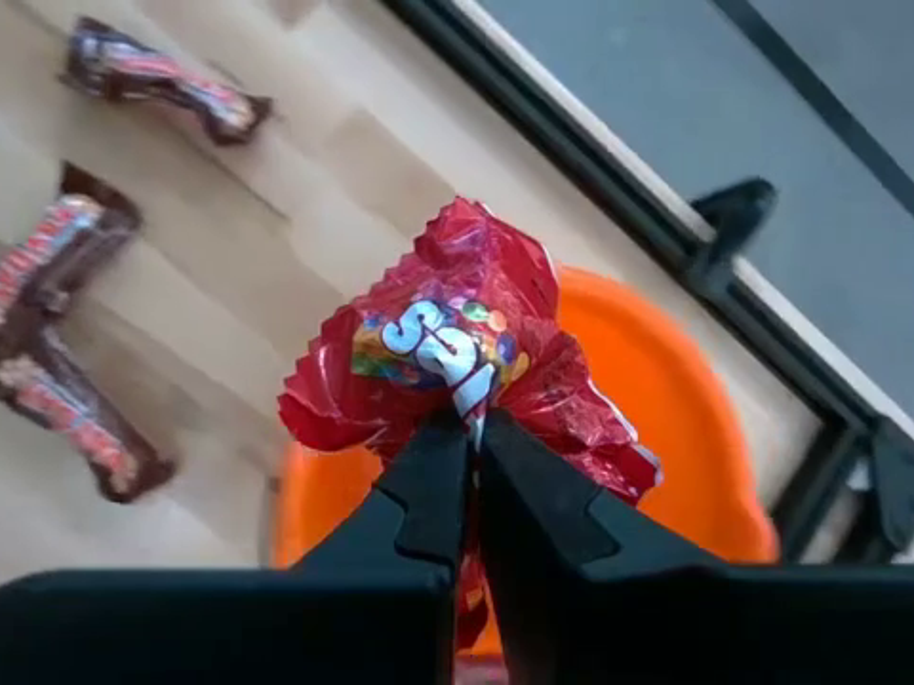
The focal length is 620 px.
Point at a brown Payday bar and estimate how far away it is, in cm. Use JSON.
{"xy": [117, 69], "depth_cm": 28.8}
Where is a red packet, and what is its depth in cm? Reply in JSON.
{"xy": [448, 339], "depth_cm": 10.0}
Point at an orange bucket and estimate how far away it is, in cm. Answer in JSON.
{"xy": [650, 370], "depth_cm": 23.1}
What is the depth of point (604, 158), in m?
0.352
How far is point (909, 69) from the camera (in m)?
1.541
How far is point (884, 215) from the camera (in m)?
1.487
